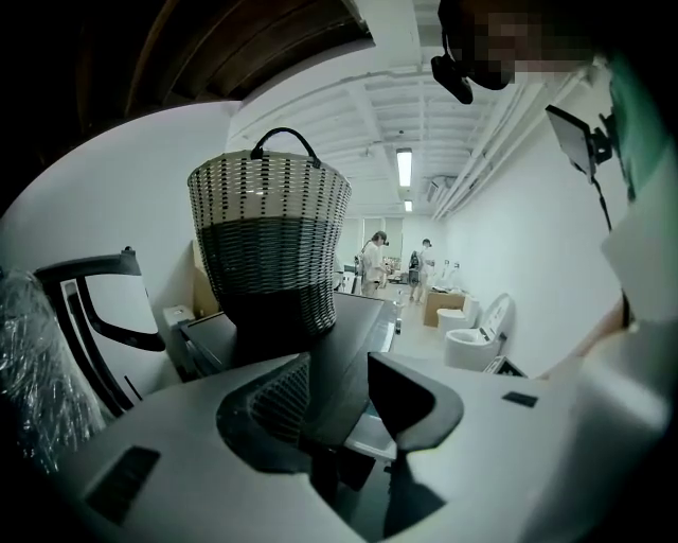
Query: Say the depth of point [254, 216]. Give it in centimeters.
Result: 27.2
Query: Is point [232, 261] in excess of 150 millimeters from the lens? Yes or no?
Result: Yes
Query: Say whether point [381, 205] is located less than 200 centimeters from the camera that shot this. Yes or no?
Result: No
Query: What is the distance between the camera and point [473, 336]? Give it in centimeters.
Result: 156.9
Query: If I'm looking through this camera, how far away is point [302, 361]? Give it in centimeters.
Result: 8.7
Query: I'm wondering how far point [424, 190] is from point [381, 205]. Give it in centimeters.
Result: 140.4
